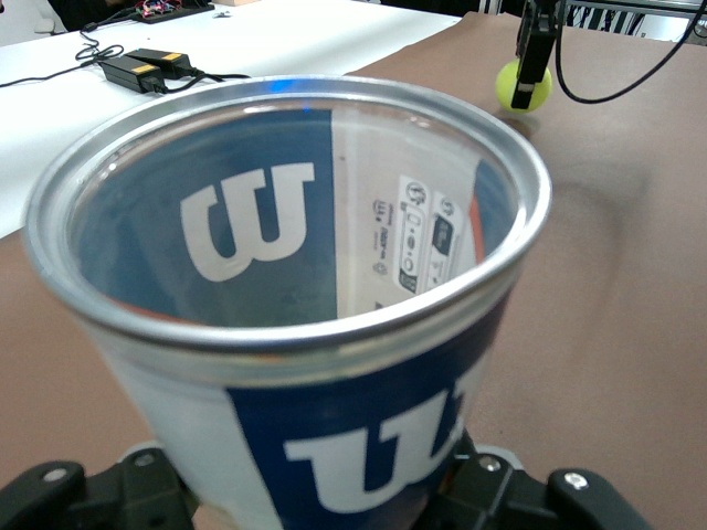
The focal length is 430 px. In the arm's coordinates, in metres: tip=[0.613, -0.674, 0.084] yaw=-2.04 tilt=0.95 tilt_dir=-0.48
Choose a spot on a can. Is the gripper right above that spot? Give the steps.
Can: at (283, 254)
Going straight down, the gripper lands at: (336, 514)
Gap right in the image ≈ -0.015 m
Gap up in the image ≈ 0.034 m
Image right, in the arm's axes = (cos(yaw), sin(yaw)) = (cos(-2.04), sin(-2.04)) = (-0.452, -0.892)
Image up, in the arm's axes = (-sin(yaw), cos(yaw)) = (0.892, -0.452)
Move = gap right * image right + gap up * image up = -0.015 * (-0.452, -0.892) + 0.034 * (0.892, -0.452) = (0.037, -0.002) m
Goal = tip + move = (0.613, -0.674) + (0.037, -0.002) = (0.650, -0.676) m
Length of the move = sqrt(0.037^2 + (-0.002)^2) = 0.037 m
Lined up (within 0.02 m)? 0.037 >= 0.02, so no
